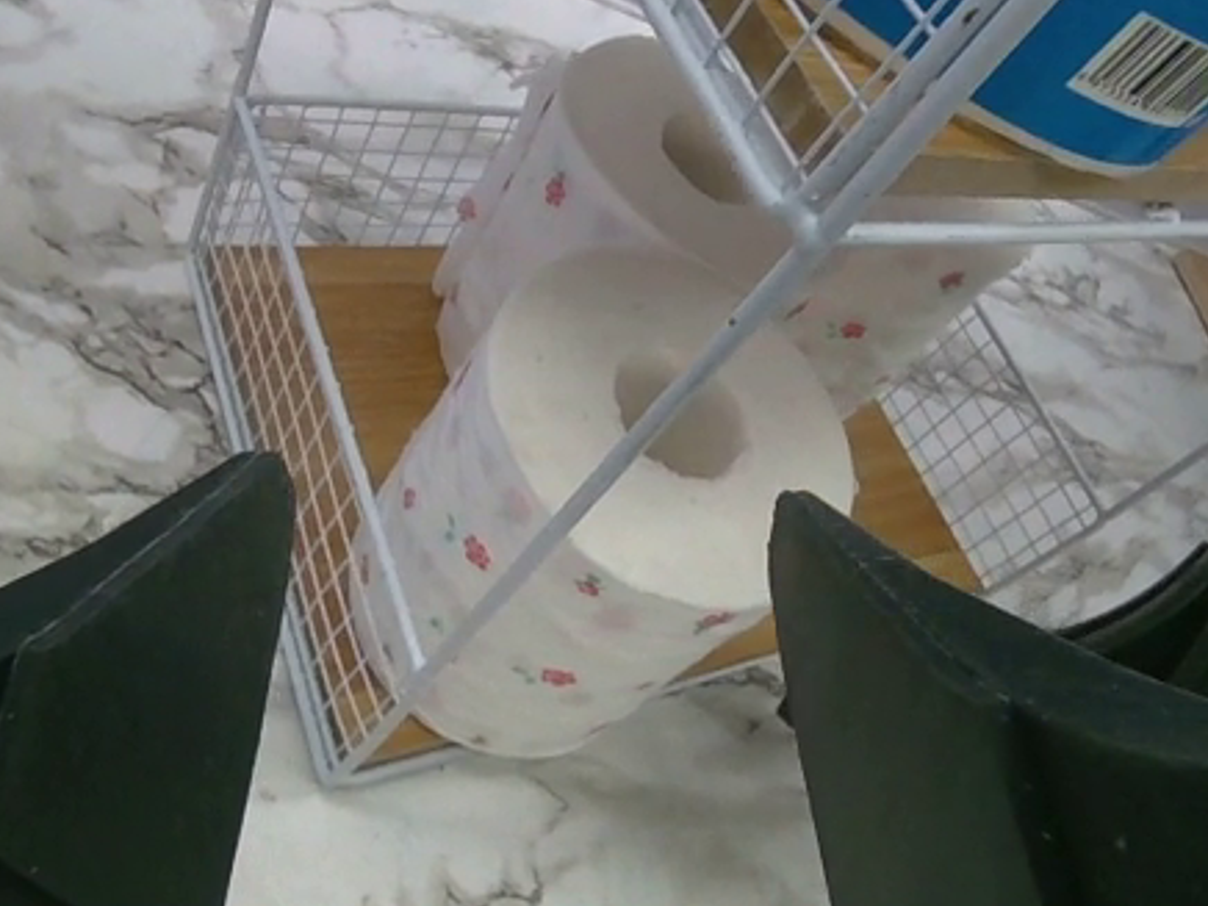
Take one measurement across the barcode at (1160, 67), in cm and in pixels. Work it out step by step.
True size ≈ 1.4 cm
Endpoints: (1138, 119), (1177, 31)
Apparent size = sqrt((1177 - 1138)^2 + (119 - 31)^2) = 96 px
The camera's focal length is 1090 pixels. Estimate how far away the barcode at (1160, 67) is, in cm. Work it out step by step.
Depth = focal length * true size / apparent size = 1090 * 1.4 / 96 = 15.9 cm
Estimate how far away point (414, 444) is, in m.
0.300
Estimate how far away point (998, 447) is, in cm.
55.3
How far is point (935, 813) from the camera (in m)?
0.065
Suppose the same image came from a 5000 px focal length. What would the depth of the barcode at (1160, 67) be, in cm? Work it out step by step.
Depth = focal length * true size / apparent size = 5000 * 1.4 / 96 = 72.9 cm
